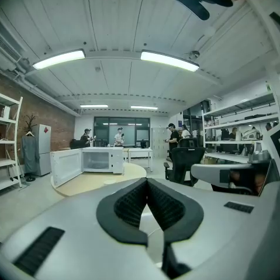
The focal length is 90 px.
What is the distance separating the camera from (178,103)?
363.1 cm

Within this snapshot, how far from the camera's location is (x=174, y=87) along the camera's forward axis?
104.15 inches

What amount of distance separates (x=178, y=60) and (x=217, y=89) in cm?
206.0

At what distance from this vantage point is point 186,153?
45.02 inches

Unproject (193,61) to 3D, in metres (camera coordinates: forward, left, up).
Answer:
(1.395, -1.222, 1.820)

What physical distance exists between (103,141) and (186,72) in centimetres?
482.3

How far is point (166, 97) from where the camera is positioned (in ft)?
11.076

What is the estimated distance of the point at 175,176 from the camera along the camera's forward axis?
127.1 cm

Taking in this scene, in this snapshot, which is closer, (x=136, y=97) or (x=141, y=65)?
(x=141, y=65)

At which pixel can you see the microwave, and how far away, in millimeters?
(99, 160), 869 millimeters

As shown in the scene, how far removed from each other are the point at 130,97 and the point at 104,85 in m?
1.109

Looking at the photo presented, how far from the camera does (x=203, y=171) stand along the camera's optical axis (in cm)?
12.1

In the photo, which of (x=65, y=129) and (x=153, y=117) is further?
(x=153, y=117)

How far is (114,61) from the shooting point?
1592 millimetres

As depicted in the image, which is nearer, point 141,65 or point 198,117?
point 141,65

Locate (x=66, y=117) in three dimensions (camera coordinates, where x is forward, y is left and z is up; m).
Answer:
(3.736, 3.774, 1.115)

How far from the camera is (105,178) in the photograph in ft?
2.447

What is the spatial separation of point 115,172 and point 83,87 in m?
3.206
